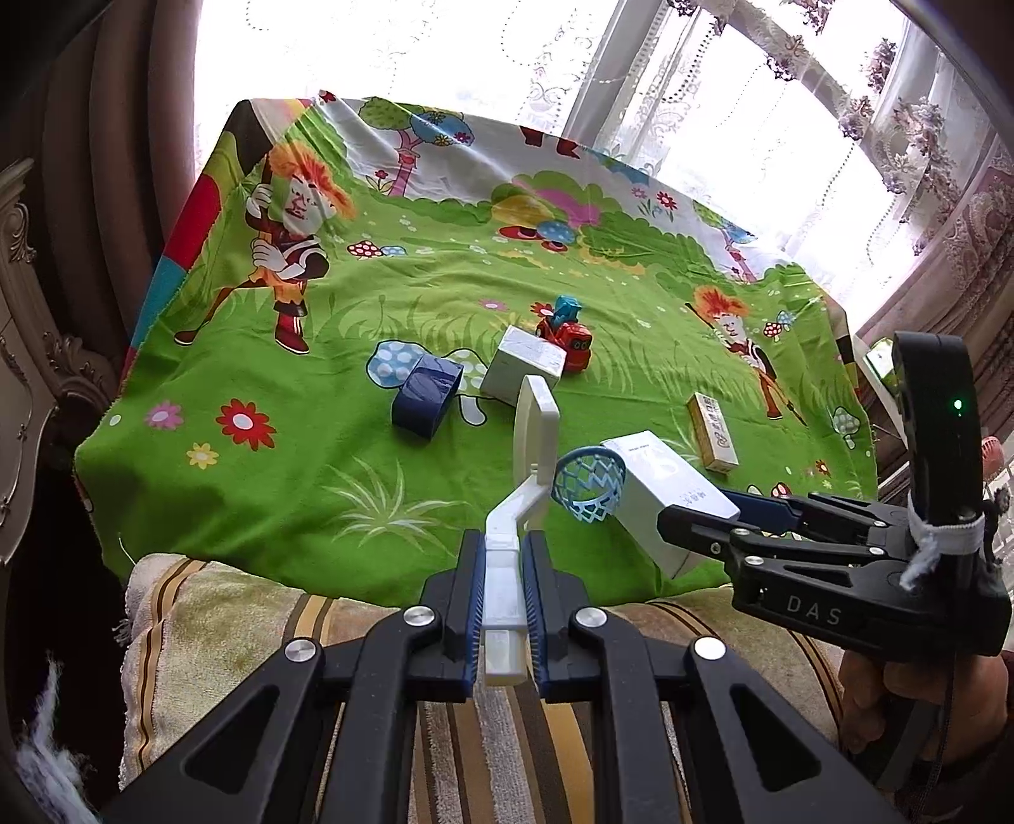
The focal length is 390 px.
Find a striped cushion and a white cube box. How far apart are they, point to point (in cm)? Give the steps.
Striped cushion: at (206, 627), depth ~ 9.6 cm
White cube box: at (523, 353), depth ~ 24.7 cm
Difference in the image plane ~ 16.8 cm
Depth difference = 24.7 - 9.6 = 15.1 cm
Straight-line distance = sqrt(difference in the image plane**2 + depth difference**2) = sqrt(16.8**2 + 15.1**2) = 22.6 cm
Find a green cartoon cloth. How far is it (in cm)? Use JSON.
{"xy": [388, 232], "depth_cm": 37.1}
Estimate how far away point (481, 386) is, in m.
0.27
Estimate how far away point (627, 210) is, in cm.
52.3
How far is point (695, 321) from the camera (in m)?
0.47
